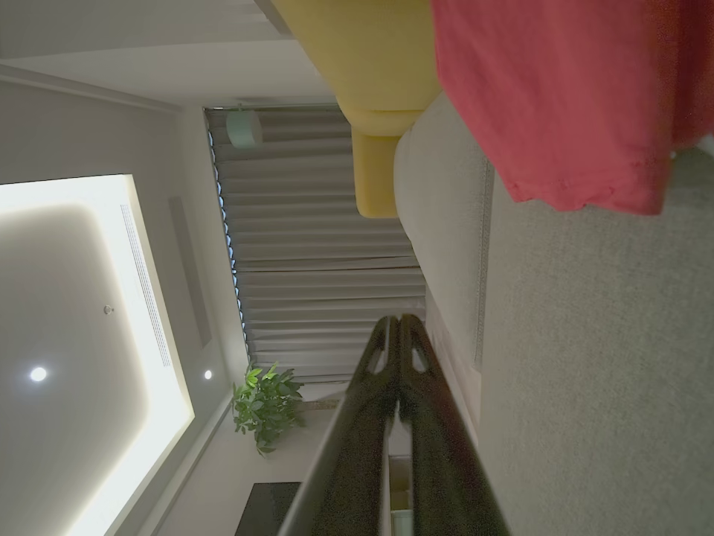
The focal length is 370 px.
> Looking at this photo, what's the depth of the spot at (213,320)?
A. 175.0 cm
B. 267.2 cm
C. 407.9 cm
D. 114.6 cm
C
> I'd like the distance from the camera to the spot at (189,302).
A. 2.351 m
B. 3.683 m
B
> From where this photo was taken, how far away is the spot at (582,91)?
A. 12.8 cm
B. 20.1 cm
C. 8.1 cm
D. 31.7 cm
A
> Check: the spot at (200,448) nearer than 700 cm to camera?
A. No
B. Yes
B
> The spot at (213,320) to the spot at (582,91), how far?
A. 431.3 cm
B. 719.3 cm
A
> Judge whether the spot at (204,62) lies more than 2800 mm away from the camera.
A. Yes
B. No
B
